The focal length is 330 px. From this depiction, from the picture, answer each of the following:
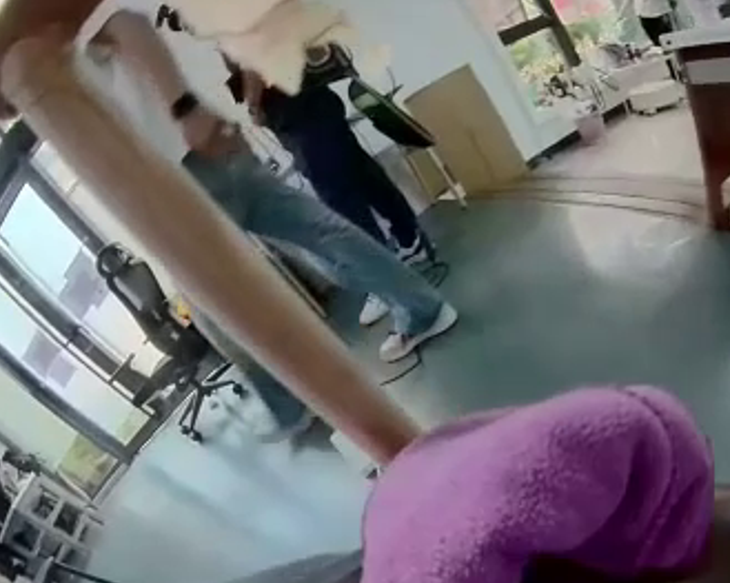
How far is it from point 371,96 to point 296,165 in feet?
1.298

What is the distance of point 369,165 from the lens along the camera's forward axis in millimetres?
1510

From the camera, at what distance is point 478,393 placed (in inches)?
27.75

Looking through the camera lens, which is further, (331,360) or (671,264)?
(671,264)

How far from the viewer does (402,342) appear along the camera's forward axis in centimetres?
108.6

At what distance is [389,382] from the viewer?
0.978 metres

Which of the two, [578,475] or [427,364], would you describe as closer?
[578,475]

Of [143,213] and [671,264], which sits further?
[671,264]

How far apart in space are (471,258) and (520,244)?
0.681ft

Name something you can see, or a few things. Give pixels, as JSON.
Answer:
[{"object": "cloth", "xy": [540, 495]}]

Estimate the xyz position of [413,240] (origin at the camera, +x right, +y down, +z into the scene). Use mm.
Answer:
(225, -243, 1603)

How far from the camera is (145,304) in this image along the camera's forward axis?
177.7 cm

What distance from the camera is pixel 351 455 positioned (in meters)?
0.795

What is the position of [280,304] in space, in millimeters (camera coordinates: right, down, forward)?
(-28, 4, 112)

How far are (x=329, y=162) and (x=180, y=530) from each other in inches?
64.50

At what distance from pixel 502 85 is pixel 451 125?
0.575 meters

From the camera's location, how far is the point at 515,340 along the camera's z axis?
770 mm

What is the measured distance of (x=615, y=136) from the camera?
2136 millimetres
